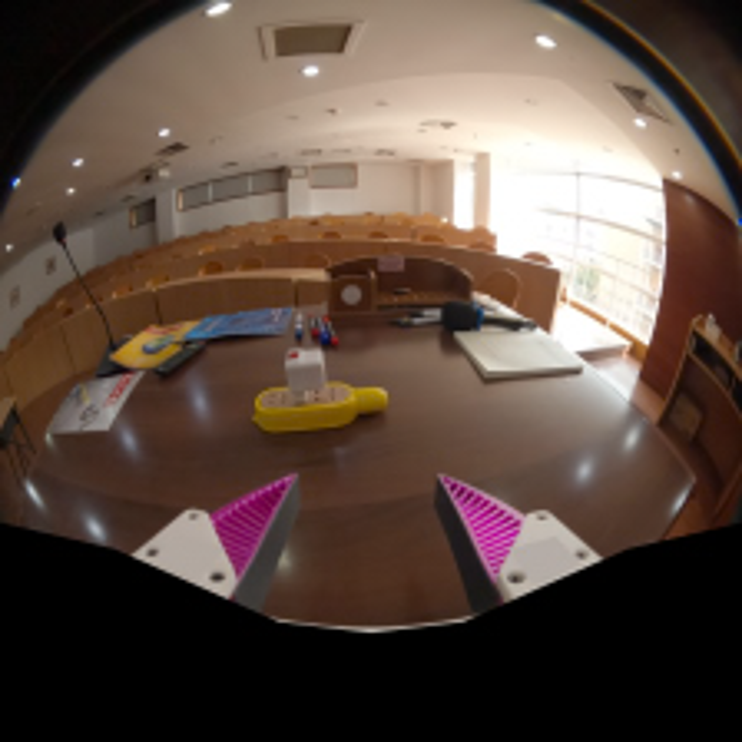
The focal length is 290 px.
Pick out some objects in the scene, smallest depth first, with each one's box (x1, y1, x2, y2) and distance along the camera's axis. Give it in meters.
1. small white box: [285, 348, 325, 398], 0.346 m
2. yellow plastic bottle: [252, 381, 388, 434], 0.360 m
3. white notebook: [454, 328, 583, 378], 0.552 m
4. yellow booklet: [109, 321, 199, 371], 0.603 m
5. black microphone: [441, 301, 537, 331], 0.649 m
6. wooden desk organizer: [328, 255, 474, 311], 0.715 m
7. blue booklet: [186, 308, 292, 341], 0.716 m
8. wooden chair: [477, 268, 520, 308], 2.047 m
9. wooden chair: [305, 252, 331, 268], 2.693 m
10. wooden chair: [235, 255, 265, 272], 2.925 m
11. wooden chair: [146, 275, 169, 292], 3.010 m

